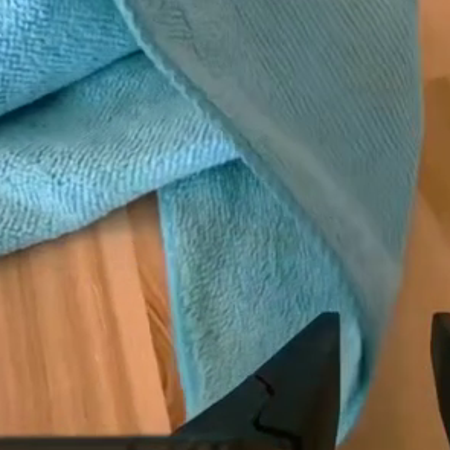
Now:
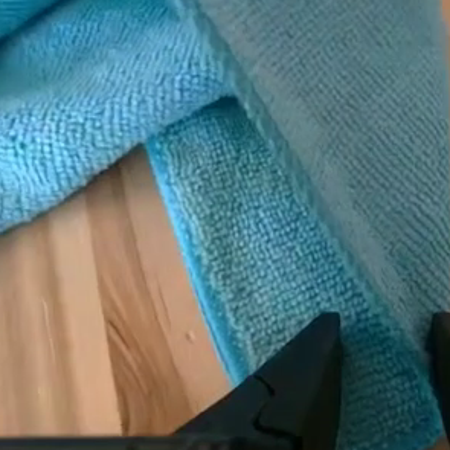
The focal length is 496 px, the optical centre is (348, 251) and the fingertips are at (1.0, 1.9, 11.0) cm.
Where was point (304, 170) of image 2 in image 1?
[305, 209]
